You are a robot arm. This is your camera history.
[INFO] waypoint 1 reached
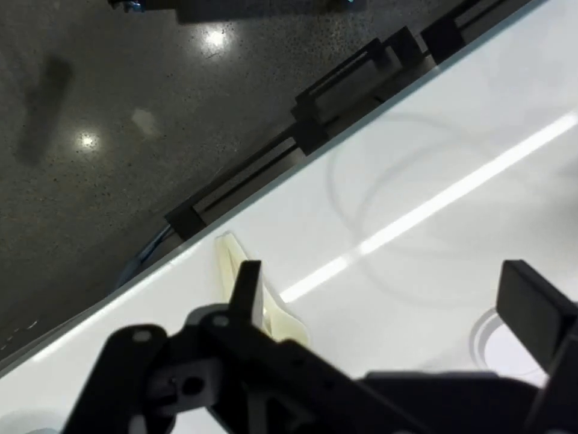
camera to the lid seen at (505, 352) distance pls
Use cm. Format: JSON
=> {"estimate_cm": 45.3}
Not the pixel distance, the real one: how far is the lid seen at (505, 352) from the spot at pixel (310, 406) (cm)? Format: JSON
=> {"estimate_cm": 44.7}
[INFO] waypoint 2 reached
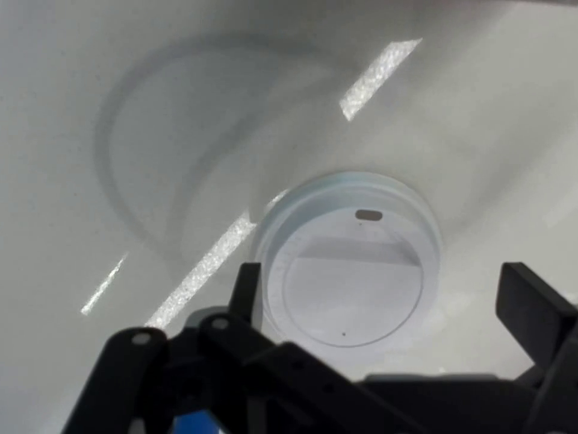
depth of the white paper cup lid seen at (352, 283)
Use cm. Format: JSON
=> {"estimate_cm": 21.3}
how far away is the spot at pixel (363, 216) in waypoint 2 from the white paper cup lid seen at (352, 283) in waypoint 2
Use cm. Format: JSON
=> {"estimate_cm": 3.5}
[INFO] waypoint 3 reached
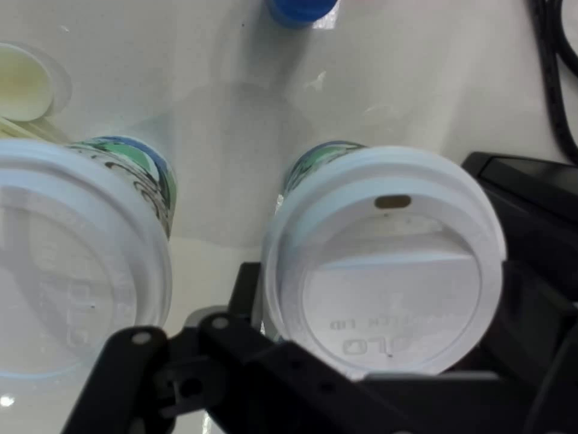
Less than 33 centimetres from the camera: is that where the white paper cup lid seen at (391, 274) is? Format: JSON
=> {"estimate": true}
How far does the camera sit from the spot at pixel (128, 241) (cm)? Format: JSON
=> {"estimate_cm": 14.4}
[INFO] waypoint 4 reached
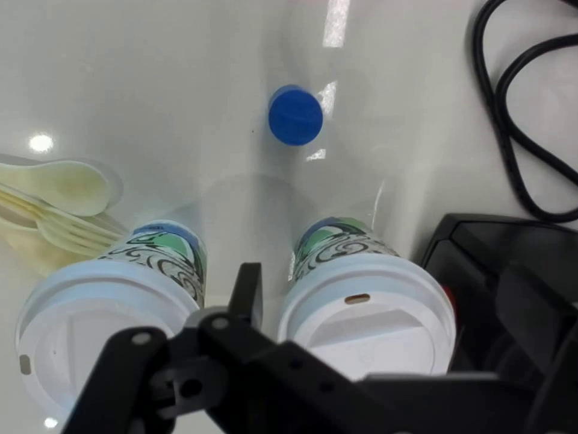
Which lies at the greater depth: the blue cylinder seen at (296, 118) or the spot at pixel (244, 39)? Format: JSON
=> {"estimate": "spot at pixel (244, 39)"}
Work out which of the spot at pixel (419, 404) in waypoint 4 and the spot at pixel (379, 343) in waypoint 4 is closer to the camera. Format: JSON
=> {"estimate": "spot at pixel (419, 404) in waypoint 4"}
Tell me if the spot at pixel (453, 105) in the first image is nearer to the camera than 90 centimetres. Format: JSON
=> {"estimate": true}
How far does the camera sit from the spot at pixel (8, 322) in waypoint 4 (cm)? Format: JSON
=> {"estimate_cm": 33.6}
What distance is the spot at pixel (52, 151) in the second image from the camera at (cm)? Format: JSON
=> {"estimate_cm": 18.1}
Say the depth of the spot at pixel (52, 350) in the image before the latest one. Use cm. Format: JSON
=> {"estimate_cm": 14.9}
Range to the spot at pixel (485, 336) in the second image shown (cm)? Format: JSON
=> {"estimate_cm": 23.0}
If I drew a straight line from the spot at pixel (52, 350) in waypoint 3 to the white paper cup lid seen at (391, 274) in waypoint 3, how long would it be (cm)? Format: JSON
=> {"estimate_cm": 11.6}
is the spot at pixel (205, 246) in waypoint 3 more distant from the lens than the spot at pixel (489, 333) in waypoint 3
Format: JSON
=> {"estimate": true}
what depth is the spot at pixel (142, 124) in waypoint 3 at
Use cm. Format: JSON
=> {"estimate_cm": 24.8}
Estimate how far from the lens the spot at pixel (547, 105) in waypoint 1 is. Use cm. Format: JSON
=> {"estimate_cm": 37.8}
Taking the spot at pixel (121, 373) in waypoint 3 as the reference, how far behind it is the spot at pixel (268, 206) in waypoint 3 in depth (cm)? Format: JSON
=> {"estimate_cm": 17.5}
